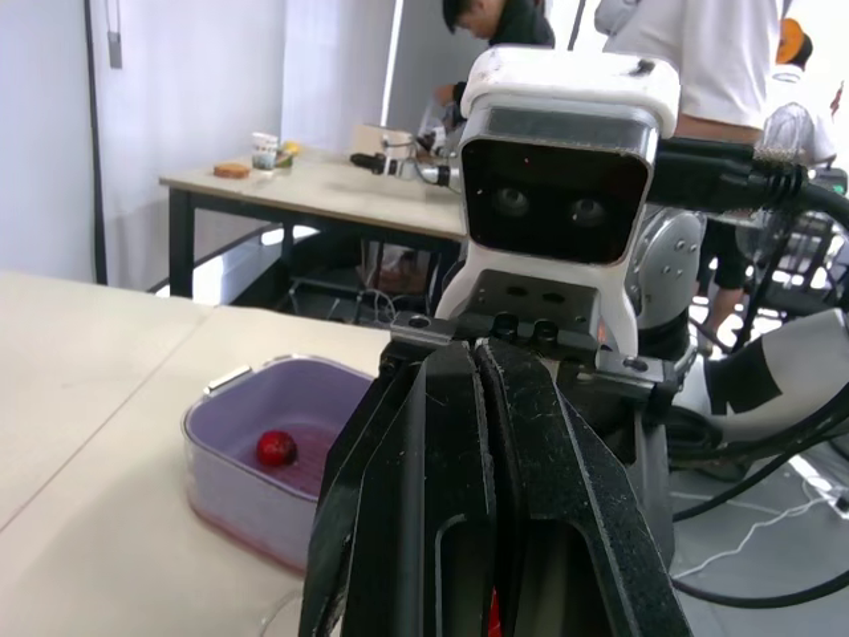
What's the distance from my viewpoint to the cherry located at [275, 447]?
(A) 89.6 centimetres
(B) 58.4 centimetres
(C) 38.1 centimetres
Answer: C
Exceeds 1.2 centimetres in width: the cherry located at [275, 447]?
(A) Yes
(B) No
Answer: A
